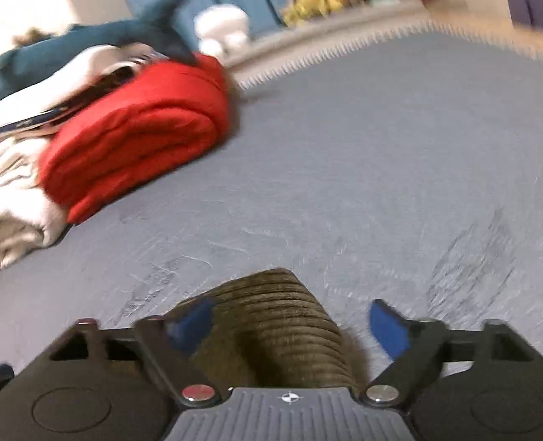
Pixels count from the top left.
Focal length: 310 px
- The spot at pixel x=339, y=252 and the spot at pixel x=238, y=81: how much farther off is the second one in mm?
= 770
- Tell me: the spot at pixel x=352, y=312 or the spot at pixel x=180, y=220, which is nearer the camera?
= spot at pixel x=352, y=312
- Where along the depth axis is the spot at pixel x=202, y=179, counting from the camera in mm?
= 636
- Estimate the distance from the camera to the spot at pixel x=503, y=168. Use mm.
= 300
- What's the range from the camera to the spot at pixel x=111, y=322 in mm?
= 408
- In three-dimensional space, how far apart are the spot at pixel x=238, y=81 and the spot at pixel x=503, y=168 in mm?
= 1009
